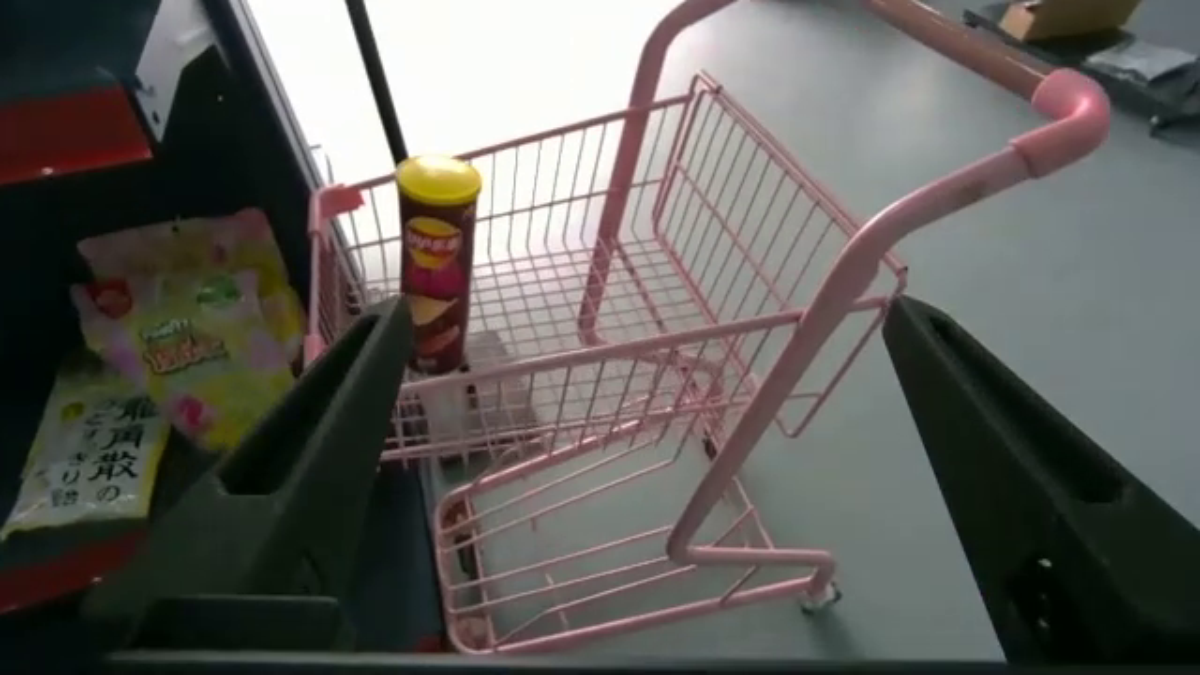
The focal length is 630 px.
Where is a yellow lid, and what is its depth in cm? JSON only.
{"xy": [439, 180], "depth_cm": 49.1}
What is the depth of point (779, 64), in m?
2.529
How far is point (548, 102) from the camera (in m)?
2.293
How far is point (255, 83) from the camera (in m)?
0.581
